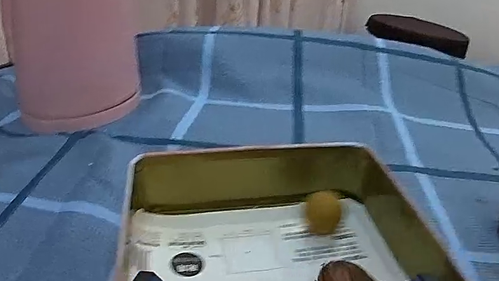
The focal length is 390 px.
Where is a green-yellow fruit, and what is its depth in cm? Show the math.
Position in the image: (323, 211)
Endpoints: (323, 191), (323, 234)
Span in pixels = 234 - 191 = 43 px
Physical span ~ 2.7 cm
Distance from the camera = focal length * physical span / span in pixels = 390 * 2.7 / 43 = 24.5 cm
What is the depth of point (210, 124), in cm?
35.7
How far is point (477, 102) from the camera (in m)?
0.436
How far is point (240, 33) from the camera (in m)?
0.448
